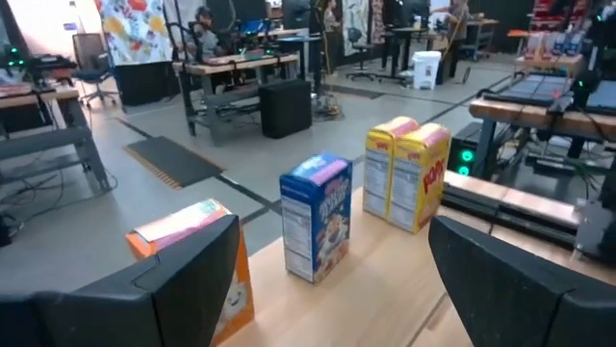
Query: Camera-to-spot at x=245, y=171 range (metres)? A rough figure will do.
Result: 2.9 m
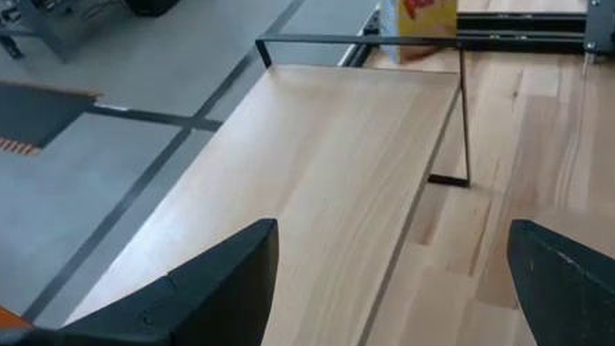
Query: Camera-to-spot at x=526, y=148 range (metres)? A rough figure will do.
Result: 0.5 m
